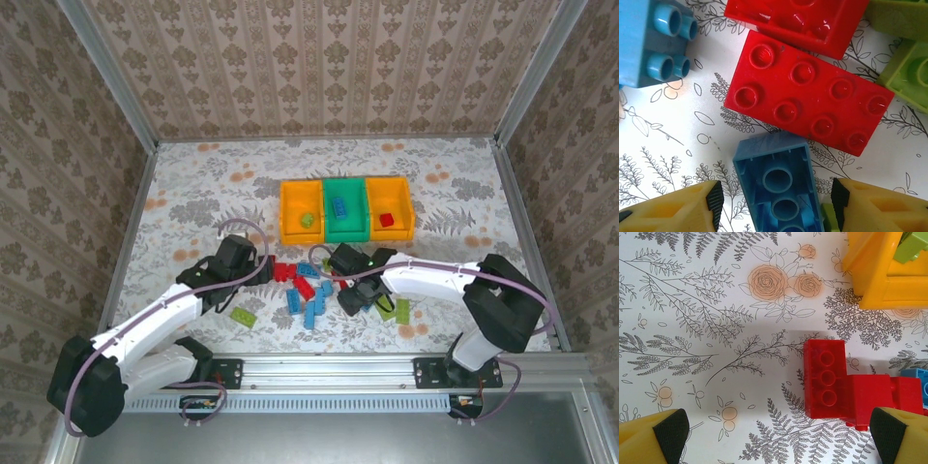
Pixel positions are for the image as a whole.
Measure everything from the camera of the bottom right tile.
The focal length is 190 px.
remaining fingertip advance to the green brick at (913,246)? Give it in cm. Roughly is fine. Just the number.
14

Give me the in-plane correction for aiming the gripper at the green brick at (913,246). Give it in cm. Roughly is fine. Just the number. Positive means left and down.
(-14, -8)

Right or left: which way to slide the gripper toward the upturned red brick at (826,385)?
right

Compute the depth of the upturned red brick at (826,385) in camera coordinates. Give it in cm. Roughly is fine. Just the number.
15

